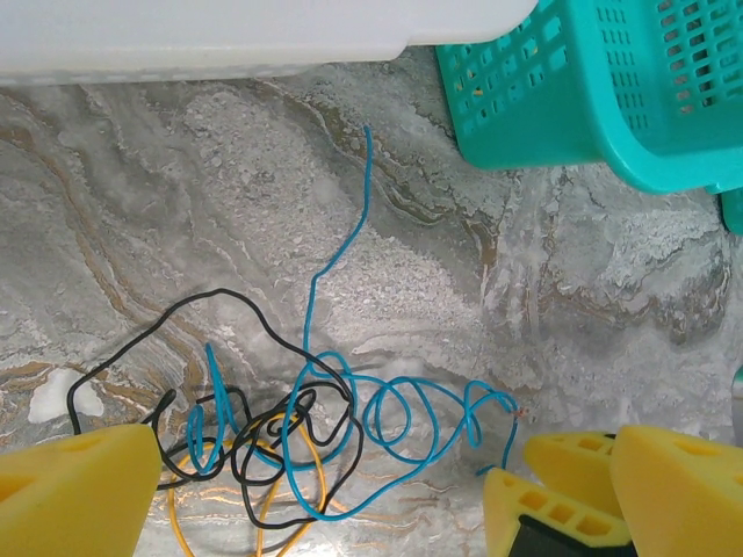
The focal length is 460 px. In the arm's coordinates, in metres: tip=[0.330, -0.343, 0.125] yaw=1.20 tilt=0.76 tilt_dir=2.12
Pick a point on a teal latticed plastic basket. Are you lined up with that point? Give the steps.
Teal latticed plastic basket: at (604, 81)
Going straight down, the gripper lands at: (254, 396)
Error right in the picture ≈ 0.074 m
Error up in the picture ≈ 0.100 m
Picture right, in the arm's axes = (cos(yaw), sin(yaw)) = (cos(1.20), sin(1.20)) = (0.362, 0.932)
Picture up, in the arm's axes = (-sin(yaw), cos(yaw)) = (-0.932, 0.362)
Move = error right · picture right + error up · picture up = 0.074 · (0.362, 0.932) + 0.100 · (-0.932, 0.362) = (-0.066, 0.105) m
Target = tip + move = (0.330, -0.343) + (-0.066, 0.105) = (0.264, -0.238) m
Distance to move = √((-0.066)² + 0.105²) = 0.124 m
Lined up (within 0.02 m)? 0.124 ≥ 0.02, so no
